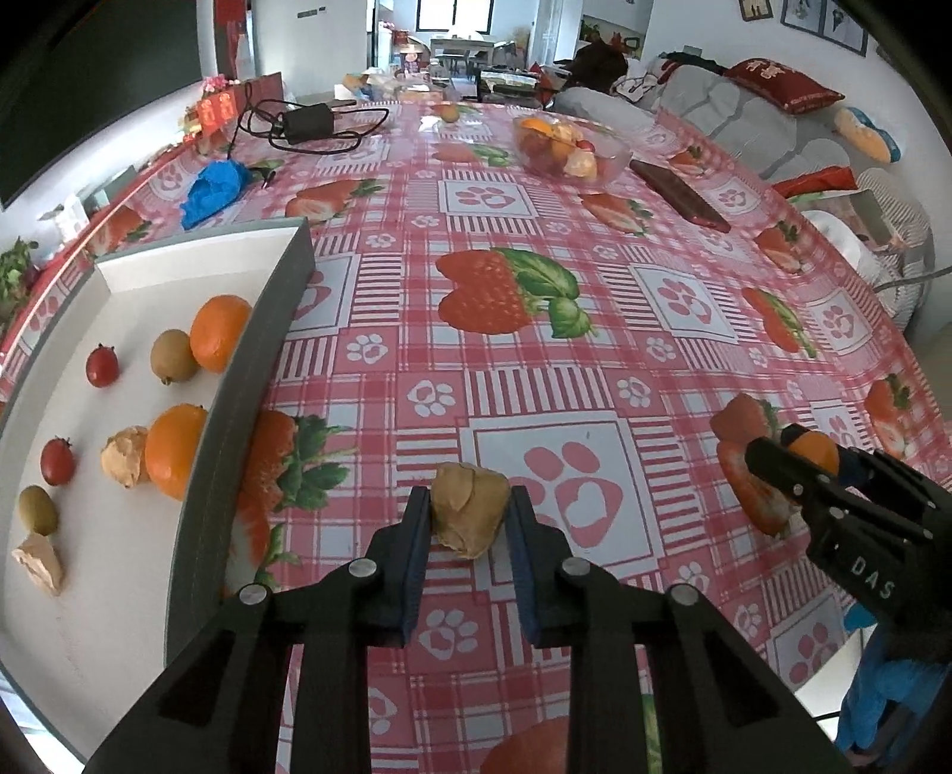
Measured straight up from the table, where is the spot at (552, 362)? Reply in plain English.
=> It's 0 mm up.
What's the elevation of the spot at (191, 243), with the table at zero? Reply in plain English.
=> Its height is 28 mm.
